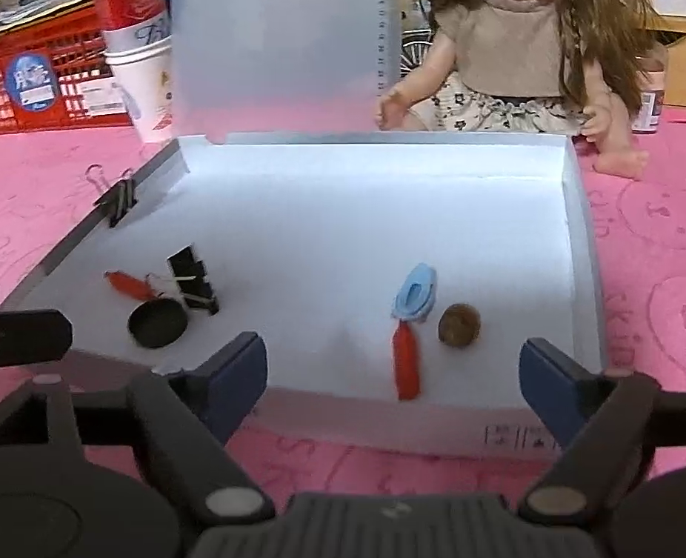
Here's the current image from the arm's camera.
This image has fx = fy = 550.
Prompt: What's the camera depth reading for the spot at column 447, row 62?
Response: 403 mm

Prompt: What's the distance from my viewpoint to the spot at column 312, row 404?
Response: 201 mm

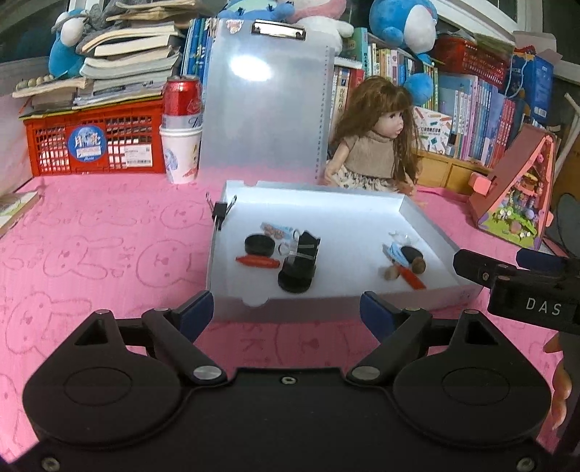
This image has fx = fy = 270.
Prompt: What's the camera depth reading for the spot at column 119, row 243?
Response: 275 mm

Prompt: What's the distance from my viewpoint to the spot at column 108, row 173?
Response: 446 mm

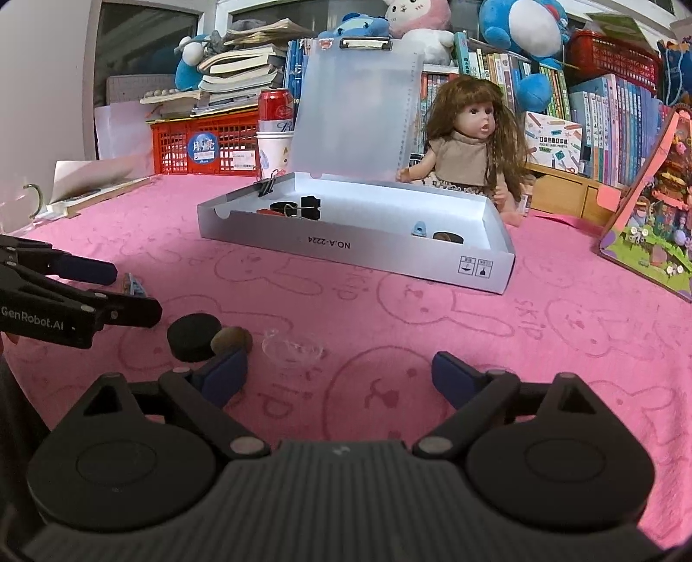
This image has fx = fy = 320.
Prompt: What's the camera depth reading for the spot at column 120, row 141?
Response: 603 mm

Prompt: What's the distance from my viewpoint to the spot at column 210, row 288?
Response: 224 mm

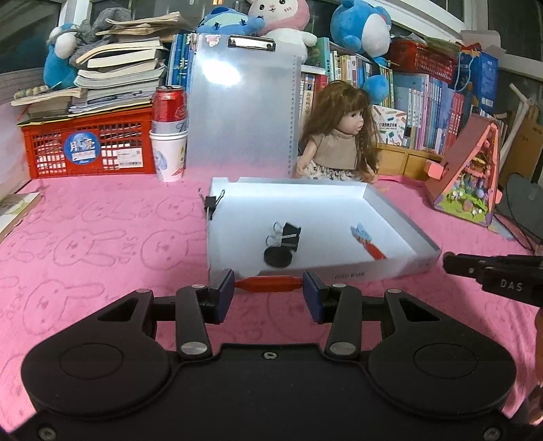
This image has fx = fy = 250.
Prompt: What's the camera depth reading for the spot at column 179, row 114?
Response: 401 mm

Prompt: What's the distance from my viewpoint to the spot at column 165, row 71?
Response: 414 mm

